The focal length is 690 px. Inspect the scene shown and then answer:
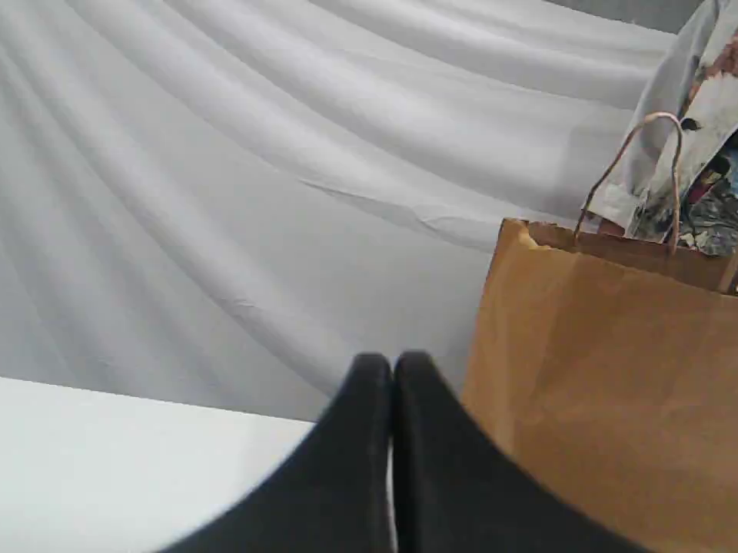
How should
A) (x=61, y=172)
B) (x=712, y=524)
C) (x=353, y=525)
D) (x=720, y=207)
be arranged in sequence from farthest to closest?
(x=61, y=172) → (x=720, y=207) → (x=712, y=524) → (x=353, y=525)

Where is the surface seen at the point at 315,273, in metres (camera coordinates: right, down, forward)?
(-0.090, -0.006, 1.175)

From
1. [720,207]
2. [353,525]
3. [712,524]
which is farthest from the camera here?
[720,207]

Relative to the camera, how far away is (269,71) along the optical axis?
1.126 meters

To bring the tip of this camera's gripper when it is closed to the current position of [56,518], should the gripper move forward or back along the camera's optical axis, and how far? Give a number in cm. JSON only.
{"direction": "forward", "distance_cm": 37.6}

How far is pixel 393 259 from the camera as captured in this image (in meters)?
1.182

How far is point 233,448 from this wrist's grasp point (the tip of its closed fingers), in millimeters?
542

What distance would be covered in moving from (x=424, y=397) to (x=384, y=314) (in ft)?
3.632

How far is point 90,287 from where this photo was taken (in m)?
1.161

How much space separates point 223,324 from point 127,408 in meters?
0.512

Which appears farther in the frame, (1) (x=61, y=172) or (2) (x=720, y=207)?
(1) (x=61, y=172)

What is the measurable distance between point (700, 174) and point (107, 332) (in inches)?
36.60

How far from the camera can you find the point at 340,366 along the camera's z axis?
122.1cm

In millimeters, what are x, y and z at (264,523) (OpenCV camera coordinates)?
(-10, 23, 68)

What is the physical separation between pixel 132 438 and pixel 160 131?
0.660 meters

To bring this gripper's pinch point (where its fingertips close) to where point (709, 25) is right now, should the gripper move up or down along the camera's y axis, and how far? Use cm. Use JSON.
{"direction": "up", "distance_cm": 35.2}

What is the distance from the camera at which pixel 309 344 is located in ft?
3.947

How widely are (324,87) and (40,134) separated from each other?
18.57 inches

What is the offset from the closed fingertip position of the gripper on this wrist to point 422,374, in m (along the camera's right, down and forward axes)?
(0.004, -0.007, -0.014)

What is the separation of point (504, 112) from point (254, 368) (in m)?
0.616

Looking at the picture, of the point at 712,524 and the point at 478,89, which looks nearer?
the point at 712,524

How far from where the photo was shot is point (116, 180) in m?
1.149

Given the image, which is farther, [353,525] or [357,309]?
[357,309]

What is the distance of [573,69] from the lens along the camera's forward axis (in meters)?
1.183

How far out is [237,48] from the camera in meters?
1.121

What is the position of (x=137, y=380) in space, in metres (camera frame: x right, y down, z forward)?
(-0.386, 0.173, 1.183)

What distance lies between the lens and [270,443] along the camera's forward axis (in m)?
0.656
